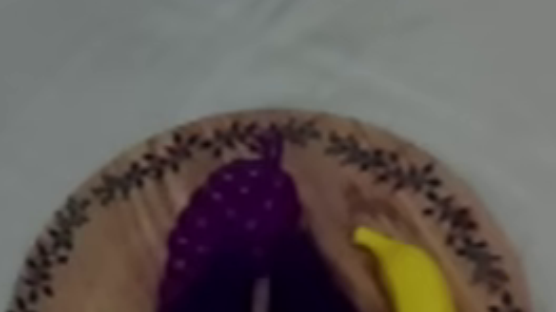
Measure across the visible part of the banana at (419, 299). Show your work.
True size ≈ 3.2 cm
Endpoints: (394, 309), (447, 289)
Apparent size = √((447 − 394)² + (309 − 289)²) = 57 px
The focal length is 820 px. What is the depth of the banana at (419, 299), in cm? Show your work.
Depth = focal length × true size / apparent size = 820 × 3.2 / 57 = 46.0 cm
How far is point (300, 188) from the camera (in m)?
0.518
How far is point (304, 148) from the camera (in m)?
0.533
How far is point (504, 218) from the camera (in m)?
0.504
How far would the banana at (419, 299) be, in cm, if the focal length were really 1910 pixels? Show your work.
Depth = focal length × true size / apparent size = 1910 × 3.2 / 57 = 107.2 cm
